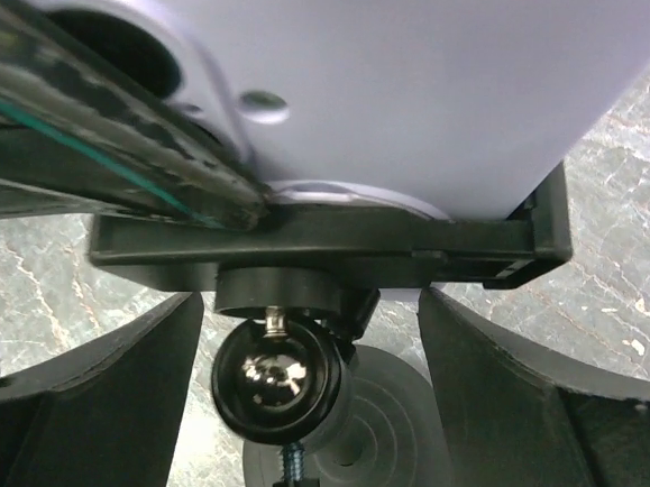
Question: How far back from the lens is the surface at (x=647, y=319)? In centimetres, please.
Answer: 25.0 centimetres

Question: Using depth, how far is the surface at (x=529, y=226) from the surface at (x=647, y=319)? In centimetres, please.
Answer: 22.1 centimetres

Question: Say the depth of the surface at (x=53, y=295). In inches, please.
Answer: 12.1 inches

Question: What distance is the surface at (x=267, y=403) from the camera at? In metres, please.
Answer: 0.085 metres

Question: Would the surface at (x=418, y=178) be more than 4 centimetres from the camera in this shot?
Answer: yep

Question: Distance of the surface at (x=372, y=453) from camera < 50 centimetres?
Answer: yep

